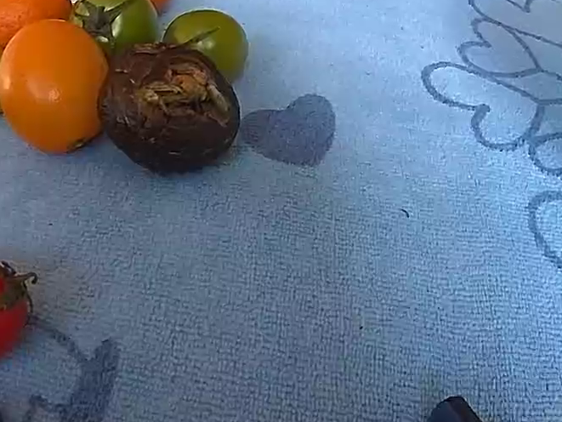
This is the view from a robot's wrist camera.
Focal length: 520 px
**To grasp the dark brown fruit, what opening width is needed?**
3.9 centimeters.

